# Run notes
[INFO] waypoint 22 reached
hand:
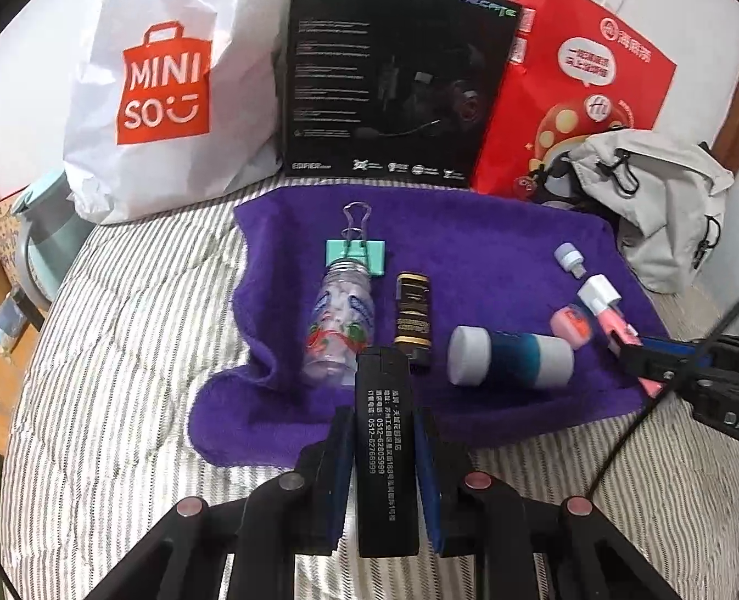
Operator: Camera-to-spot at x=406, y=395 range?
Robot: About 0.119 meters from the camera.
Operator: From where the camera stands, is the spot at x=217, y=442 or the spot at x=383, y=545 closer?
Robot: The spot at x=383, y=545 is in front.
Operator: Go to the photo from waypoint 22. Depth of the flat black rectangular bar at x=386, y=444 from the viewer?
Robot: The depth is 0.107 meters.
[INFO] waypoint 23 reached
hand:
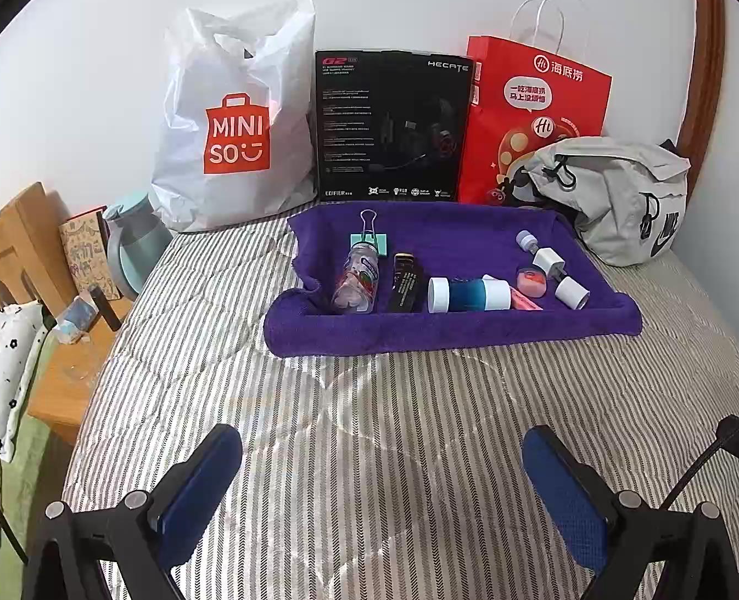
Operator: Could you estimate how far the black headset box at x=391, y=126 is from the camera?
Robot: Looks like 0.424 meters.
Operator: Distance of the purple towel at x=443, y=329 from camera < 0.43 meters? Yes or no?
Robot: yes
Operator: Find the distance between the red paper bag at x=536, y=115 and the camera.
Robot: Approximately 0.385 meters.
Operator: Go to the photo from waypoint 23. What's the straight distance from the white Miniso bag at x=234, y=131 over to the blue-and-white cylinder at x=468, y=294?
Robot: I'd say 0.326 meters.
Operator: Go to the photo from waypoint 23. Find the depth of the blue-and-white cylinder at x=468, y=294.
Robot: Depth: 0.297 meters.
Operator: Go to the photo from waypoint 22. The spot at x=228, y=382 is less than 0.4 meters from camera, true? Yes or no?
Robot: yes
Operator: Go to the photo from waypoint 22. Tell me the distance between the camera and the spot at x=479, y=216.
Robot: Looks like 0.295 meters.
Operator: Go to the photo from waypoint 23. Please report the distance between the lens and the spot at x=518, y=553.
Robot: Close to 0.159 meters.
